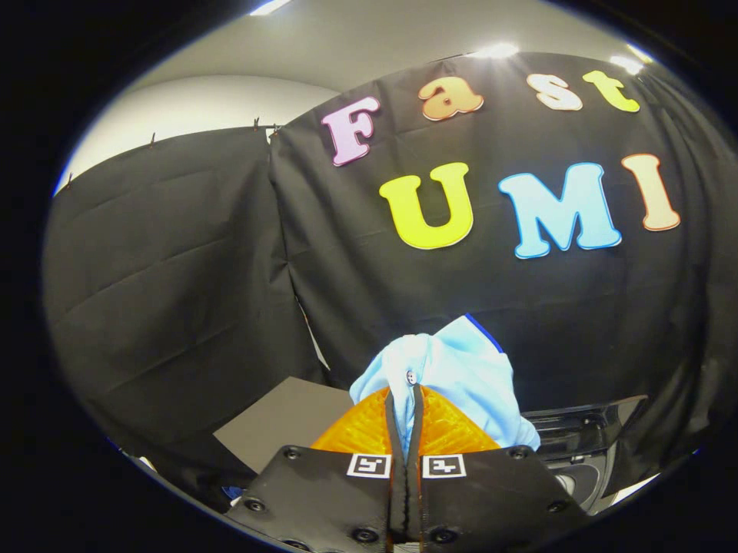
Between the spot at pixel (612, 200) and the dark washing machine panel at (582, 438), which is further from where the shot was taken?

The spot at pixel (612, 200) is more distant.

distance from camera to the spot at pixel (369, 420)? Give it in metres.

It's 0.095 metres away.

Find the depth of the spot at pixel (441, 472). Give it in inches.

Its depth is about 2.0 inches.

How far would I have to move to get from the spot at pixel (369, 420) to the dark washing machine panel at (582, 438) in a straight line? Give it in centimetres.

41.2 centimetres or so.

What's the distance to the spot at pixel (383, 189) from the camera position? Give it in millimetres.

Somewhere near 860 millimetres.

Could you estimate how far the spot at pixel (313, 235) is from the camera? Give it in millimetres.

Roughly 993 millimetres from the viewpoint.

